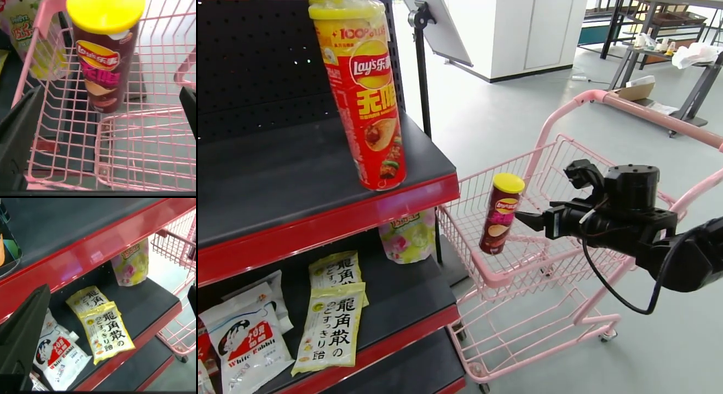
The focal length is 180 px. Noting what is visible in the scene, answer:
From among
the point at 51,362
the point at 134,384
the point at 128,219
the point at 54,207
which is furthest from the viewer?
the point at 134,384

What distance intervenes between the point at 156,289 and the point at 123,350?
0.954 feet

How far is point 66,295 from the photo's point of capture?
2.324 ft

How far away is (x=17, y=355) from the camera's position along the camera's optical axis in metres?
0.079

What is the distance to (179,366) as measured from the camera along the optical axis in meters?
0.966

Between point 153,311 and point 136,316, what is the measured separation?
6.3 centimetres

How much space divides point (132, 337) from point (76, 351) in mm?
187

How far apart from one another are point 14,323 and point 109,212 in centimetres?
21.3

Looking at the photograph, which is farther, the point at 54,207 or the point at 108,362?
the point at 108,362

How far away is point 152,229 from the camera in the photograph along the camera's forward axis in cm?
27.9

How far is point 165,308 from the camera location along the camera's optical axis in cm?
64.0

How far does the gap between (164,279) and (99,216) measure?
123.7 cm

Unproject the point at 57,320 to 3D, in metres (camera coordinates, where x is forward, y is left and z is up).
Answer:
(0.668, 0.148, -0.090)

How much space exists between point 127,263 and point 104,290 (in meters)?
0.144

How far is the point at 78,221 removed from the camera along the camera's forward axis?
0.815 ft

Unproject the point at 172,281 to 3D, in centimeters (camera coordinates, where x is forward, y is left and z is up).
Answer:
(135.3, -57.4, 10.5)

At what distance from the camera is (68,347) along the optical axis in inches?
21.77

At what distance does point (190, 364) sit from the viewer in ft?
3.171

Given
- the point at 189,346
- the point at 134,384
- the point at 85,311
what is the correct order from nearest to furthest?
the point at 85,311
the point at 134,384
the point at 189,346

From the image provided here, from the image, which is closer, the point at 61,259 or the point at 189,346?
the point at 61,259

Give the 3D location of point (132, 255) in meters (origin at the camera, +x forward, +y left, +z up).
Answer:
(0.669, -0.127, 0.150)

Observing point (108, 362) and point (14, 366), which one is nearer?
point (14, 366)

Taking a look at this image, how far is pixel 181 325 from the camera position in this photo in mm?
1038
